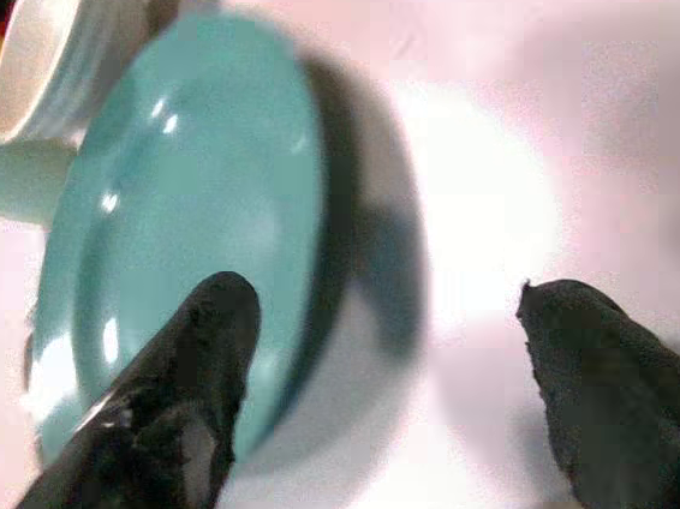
[request] I'd like to know which is nearer the camera: pixel (35, 53) or pixel (517, 83).
(A) pixel (517, 83) (B) pixel (35, 53)
[reply] A
[request] Let me know the depth of pixel (42, 172).
(A) 33 centimetres (B) 10 centimetres (C) 59 centimetres (D) 19 centimetres
[reply] A
[request] Work out how far pixel (172, 288) is from the camera's viewpoint.
(A) 23 centimetres (B) 12 centimetres
[reply] A
